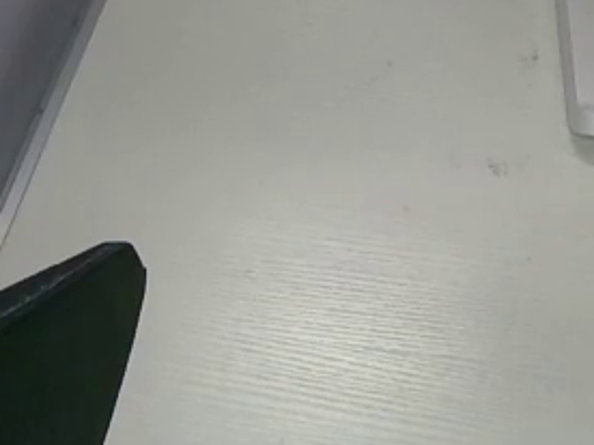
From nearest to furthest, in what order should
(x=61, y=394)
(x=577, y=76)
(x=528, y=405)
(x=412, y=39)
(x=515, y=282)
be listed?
(x=61, y=394)
(x=528, y=405)
(x=515, y=282)
(x=577, y=76)
(x=412, y=39)

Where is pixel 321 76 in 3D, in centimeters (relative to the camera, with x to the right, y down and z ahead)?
(1.6, -9.3, 53.6)

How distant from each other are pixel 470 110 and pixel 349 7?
0.371 ft

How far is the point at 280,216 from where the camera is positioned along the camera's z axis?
49.4 cm

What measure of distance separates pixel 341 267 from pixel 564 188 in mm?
142

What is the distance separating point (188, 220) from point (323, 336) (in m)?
0.11

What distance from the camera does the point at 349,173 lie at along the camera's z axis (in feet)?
1.65

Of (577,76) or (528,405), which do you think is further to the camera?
(577,76)

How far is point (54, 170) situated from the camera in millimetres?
520

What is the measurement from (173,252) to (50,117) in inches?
5.23

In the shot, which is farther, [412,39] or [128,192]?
[412,39]

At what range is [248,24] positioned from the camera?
559mm

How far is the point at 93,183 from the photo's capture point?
513mm

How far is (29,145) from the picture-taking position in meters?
0.55

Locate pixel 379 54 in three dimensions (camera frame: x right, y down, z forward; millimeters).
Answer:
(54, -109, 541)

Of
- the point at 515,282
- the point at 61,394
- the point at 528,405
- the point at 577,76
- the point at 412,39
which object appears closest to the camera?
the point at 61,394

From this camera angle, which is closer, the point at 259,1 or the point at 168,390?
the point at 168,390

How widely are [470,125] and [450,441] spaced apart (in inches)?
7.58

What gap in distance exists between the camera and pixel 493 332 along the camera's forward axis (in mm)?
453

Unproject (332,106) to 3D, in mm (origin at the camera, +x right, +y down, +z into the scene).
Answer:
(23, -73, 525)

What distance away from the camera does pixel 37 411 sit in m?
0.12

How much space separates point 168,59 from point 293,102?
0.09 meters

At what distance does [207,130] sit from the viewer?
0.53 meters
